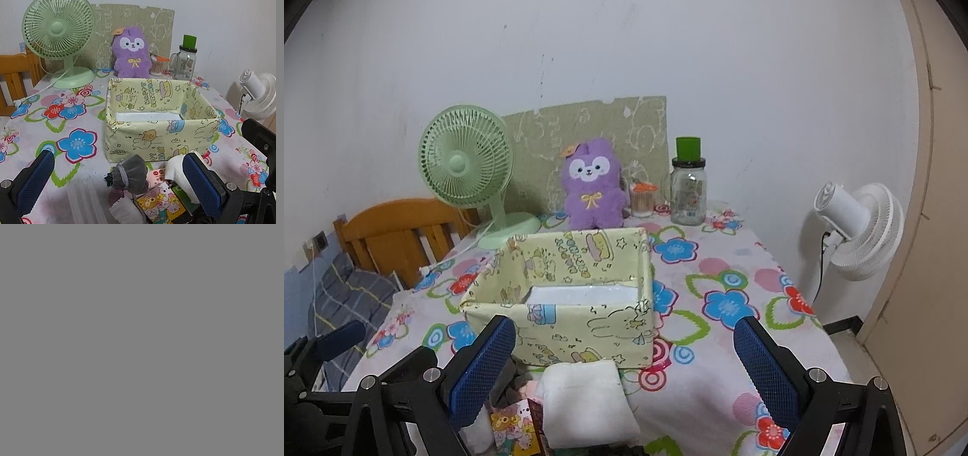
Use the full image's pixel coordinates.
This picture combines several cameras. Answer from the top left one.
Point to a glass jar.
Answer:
(186, 62)

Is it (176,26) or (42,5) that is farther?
(176,26)

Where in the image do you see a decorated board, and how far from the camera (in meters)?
[148,25], 0.573 meters

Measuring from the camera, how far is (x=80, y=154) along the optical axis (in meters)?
0.274

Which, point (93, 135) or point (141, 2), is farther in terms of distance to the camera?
point (141, 2)

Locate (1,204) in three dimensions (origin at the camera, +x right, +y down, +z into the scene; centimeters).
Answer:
(-5.9, 4.3, 3.9)

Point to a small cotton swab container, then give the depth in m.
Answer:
(156,66), 0.603 m

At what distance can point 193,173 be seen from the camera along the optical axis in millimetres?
95

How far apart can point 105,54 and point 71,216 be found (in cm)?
59.9

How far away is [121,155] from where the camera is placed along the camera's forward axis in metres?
0.249

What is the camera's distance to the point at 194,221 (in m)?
0.168

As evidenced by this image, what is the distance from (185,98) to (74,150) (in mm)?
279

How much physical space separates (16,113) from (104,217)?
36.8cm

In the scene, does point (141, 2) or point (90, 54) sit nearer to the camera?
point (141, 2)

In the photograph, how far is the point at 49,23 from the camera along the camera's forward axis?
0.310m

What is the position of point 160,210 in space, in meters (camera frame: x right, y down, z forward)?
(0.034, 0.133, 0.178)

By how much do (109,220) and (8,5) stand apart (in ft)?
2.728

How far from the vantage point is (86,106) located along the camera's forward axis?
1.330 ft

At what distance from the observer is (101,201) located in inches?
8.06

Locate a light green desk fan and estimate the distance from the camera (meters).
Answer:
(59, 32), 0.332 meters

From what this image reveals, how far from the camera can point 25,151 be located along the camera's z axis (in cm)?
25.0
